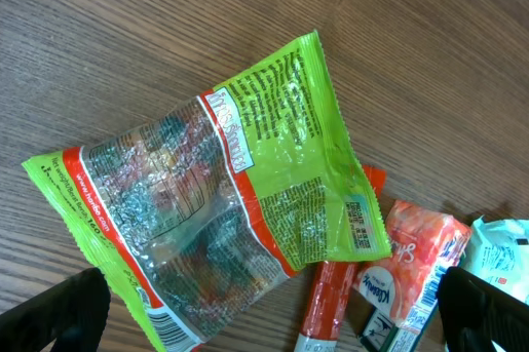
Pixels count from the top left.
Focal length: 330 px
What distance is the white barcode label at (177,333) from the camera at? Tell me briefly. 18.6 cm or so.
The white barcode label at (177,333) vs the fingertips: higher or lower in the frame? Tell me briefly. In the frame, the white barcode label at (177,333) appears lower than the fingertips.
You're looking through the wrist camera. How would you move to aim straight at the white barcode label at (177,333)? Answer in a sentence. The offset is 5.4 cm left and 9.3 cm down.
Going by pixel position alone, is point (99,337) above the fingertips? No.
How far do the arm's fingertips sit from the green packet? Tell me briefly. roughly 9.6 cm
